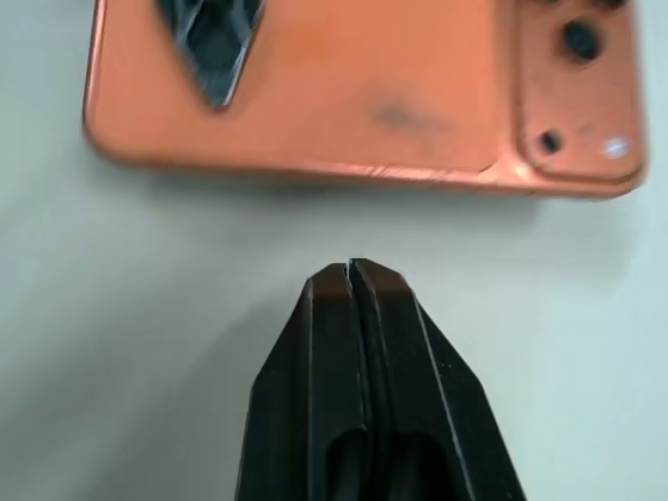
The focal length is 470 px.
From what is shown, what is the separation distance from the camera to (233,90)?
0.117 m

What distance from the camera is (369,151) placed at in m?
0.124

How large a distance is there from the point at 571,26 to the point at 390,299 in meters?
0.118

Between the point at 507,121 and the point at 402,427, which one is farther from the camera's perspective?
the point at 507,121

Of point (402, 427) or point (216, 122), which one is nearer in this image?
point (402, 427)

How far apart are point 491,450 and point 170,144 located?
9.6 centimetres

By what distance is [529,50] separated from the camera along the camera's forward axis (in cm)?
13.7

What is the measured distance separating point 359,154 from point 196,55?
0.048 m

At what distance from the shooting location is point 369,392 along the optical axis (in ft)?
0.203

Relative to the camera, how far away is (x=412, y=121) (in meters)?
0.129

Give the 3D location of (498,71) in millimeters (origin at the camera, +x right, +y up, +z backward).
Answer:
(48, 53, -138)

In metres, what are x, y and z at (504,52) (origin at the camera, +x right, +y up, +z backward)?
(0.051, 0.059, -0.139)

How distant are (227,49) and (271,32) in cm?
1.4

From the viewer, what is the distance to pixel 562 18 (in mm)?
141

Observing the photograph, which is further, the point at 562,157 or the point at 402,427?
the point at 562,157

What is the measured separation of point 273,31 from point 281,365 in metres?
0.094

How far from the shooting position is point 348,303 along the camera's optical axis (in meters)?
0.073

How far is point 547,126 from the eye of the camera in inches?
5.30

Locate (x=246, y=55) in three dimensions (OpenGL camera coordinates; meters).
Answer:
(-0.022, 0.050, -0.119)

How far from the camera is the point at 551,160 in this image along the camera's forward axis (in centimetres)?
13.3
